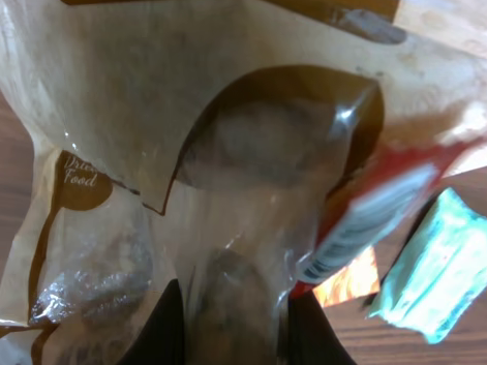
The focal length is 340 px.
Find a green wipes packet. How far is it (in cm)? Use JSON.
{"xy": [458, 250], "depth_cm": 26.9}
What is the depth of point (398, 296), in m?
0.284
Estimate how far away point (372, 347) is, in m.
0.323
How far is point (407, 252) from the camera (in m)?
0.287
